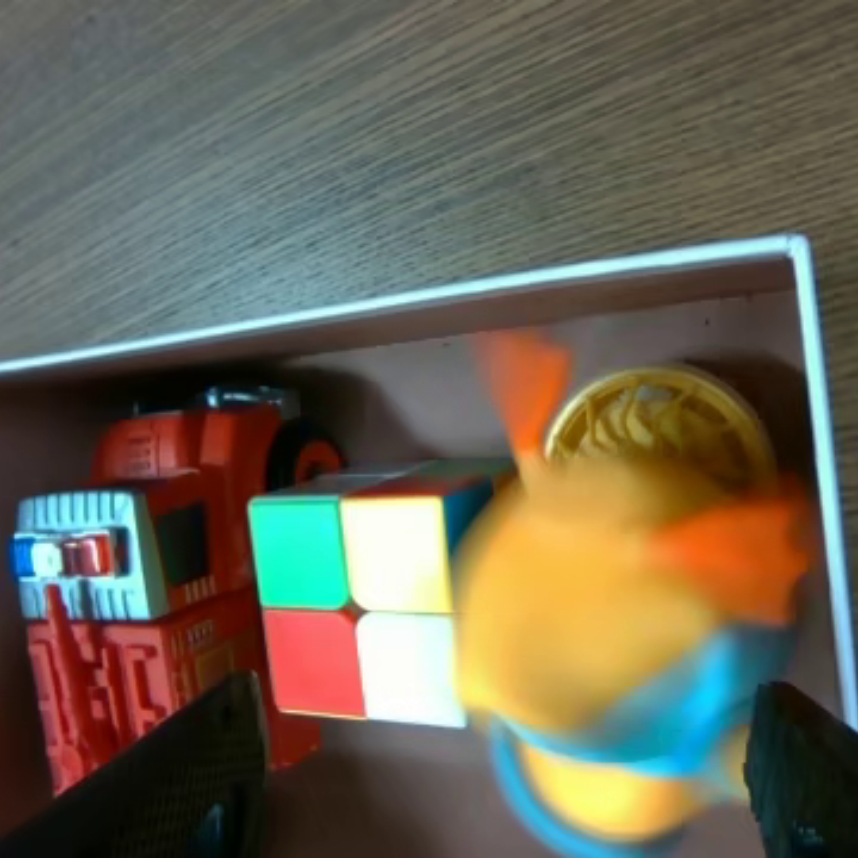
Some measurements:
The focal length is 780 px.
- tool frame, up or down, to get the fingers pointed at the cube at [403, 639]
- Go down.
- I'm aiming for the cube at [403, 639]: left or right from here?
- Left, I think.
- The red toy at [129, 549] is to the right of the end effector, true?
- no
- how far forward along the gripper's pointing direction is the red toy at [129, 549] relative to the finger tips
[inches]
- Approx. 2.5 in.
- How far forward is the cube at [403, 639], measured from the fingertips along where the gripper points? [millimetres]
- 54 mm along the approach axis.
